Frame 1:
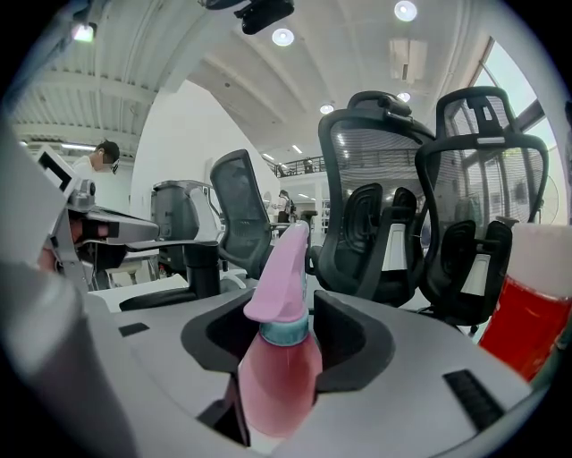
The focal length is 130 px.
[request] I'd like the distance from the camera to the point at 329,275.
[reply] ~17.4 inches
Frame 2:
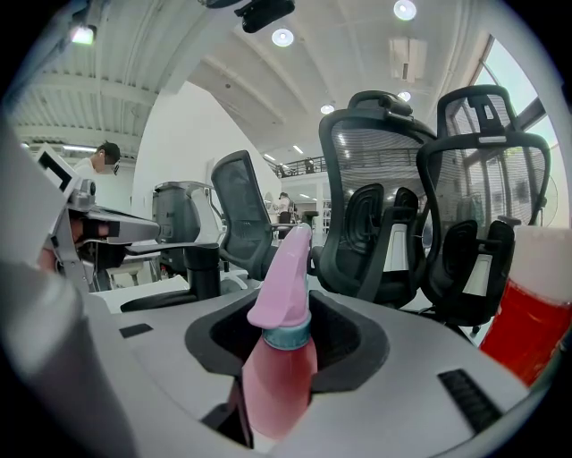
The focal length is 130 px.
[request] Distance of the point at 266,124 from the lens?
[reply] ~216.7 inches
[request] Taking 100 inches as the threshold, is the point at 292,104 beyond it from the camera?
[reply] yep
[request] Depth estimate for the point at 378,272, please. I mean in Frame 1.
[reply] ~14.6 inches
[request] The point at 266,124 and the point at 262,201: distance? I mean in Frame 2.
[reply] ~270.1 inches
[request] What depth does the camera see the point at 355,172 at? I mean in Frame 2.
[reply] ~15.9 inches
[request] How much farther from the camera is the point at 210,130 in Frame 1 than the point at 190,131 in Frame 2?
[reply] 16.7 inches
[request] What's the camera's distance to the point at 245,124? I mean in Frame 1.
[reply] ~208.8 inches
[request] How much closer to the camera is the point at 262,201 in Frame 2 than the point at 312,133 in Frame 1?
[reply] 175.0 inches
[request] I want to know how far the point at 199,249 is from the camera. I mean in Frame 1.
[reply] ~8.5 inches
